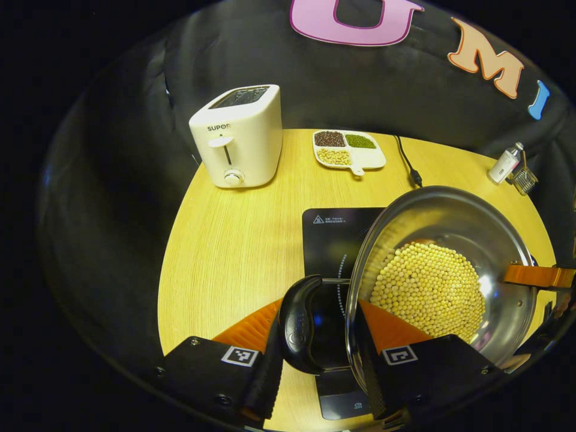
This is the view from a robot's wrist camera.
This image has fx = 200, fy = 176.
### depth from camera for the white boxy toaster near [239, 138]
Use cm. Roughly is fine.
25 cm

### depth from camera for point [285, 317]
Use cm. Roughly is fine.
10 cm

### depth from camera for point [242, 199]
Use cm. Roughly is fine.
33 cm

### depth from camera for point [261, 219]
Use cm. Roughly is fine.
30 cm

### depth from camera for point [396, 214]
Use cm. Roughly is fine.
14 cm

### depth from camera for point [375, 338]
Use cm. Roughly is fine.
7 cm

